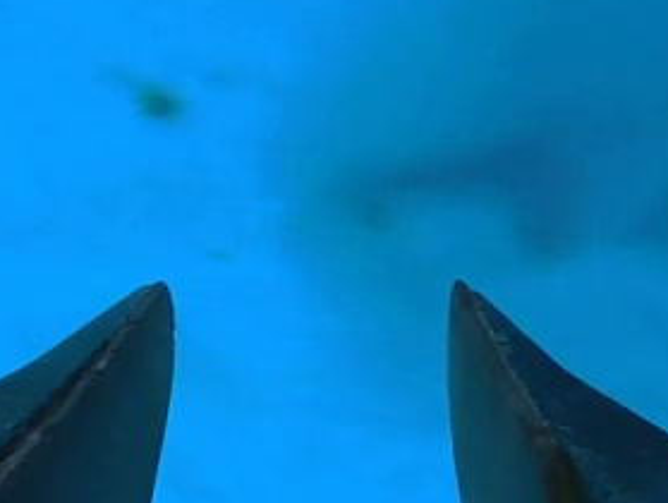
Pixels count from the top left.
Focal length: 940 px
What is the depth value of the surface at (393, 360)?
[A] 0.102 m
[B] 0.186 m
[B]
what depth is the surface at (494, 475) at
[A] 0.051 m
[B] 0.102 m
[B]
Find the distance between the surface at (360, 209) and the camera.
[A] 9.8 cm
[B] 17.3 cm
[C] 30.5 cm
[B]
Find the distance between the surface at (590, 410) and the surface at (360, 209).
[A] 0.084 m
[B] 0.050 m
[A]
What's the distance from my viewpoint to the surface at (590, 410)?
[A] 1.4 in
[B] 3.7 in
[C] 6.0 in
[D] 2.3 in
[B]
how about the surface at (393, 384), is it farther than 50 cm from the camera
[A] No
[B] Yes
[A]
